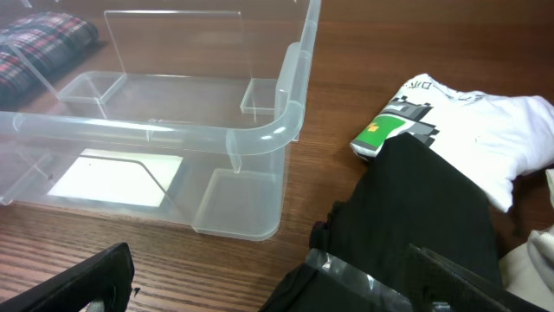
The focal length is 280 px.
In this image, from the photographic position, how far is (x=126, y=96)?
40.5 cm

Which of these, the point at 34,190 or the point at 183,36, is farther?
the point at 183,36

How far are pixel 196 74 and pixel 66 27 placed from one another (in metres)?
0.197

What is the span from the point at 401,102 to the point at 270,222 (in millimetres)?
222

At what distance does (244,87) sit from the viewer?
1.330 ft

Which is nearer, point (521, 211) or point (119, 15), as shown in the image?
point (521, 211)

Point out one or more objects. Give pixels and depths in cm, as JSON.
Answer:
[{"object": "black garment", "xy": [425, 208], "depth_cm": 18.4}]

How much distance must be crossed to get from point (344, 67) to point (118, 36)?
1.119ft

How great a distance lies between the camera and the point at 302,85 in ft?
0.579

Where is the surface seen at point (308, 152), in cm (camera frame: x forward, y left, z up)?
(31.1, -3.8, 0.2)

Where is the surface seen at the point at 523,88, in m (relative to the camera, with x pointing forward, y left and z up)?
(0.375, -0.335, 0.089)

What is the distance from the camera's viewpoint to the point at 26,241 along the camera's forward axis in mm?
252

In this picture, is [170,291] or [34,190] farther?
[34,190]

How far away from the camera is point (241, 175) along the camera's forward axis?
17.9 cm

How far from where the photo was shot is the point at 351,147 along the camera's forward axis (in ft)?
0.955

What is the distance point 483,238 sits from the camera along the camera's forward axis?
0.173m

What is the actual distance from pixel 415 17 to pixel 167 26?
0.443 metres

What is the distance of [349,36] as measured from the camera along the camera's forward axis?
1.648 feet
